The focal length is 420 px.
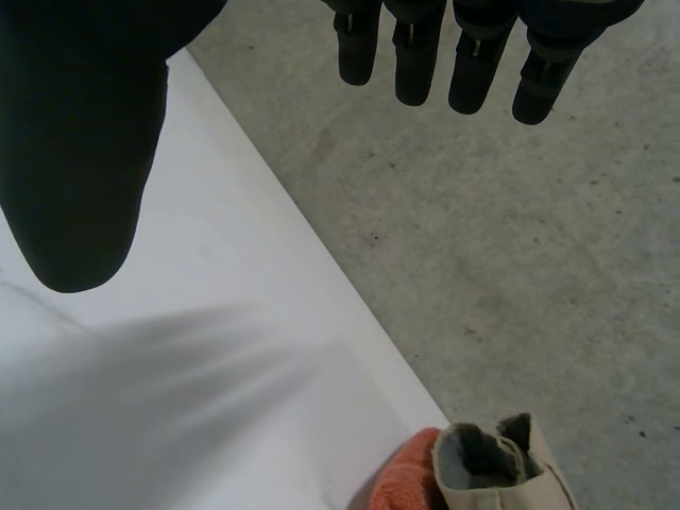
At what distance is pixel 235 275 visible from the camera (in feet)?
1.23

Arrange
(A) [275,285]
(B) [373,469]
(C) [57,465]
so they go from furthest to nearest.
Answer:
(A) [275,285] > (B) [373,469] > (C) [57,465]

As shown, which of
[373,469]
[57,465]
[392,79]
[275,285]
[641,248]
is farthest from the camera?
[392,79]

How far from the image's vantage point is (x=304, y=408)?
33.0 cm

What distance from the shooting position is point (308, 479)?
27.9cm

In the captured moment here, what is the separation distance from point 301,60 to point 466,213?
1.270 ft

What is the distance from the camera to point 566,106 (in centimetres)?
58.7

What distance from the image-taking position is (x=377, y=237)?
673 millimetres

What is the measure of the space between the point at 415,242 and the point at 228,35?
0.52 metres

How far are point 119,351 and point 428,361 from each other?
507 millimetres

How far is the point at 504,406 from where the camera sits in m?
0.61

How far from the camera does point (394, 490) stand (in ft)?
0.84

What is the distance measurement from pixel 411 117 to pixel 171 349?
0.53 m

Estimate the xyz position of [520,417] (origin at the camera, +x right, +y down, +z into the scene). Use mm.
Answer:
(153, 138, 346)

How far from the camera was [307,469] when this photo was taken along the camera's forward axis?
28.5 cm

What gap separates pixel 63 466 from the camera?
0.17 meters

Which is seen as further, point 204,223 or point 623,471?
point 623,471

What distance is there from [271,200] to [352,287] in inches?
7.41

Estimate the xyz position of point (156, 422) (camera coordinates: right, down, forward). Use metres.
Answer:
(-0.092, 0.088, 0.213)

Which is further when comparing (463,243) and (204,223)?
(463,243)

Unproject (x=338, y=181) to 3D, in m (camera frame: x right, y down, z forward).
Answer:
(0.003, -0.117, 0.697)

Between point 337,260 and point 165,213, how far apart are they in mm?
378

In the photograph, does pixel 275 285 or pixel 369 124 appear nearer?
pixel 275 285
